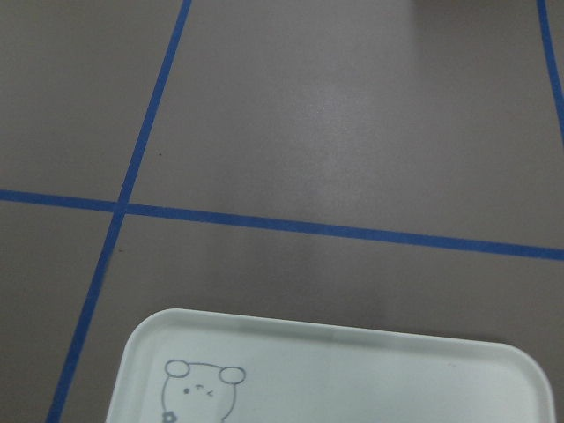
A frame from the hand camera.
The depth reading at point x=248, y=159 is 0.377 metres.
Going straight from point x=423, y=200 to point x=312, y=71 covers 0.174 metres.
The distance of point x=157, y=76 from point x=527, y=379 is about 0.421 metres.
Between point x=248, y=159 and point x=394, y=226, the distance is 0.144 metres.
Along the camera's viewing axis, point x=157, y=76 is 0.416 metres out.
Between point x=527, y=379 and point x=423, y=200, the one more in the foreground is point x=527, y=379.
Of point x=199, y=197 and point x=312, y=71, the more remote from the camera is point x=312, y=71.
